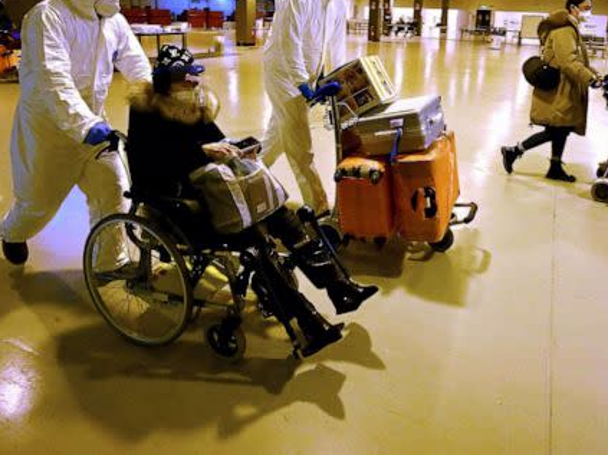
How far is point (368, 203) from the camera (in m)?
2.434
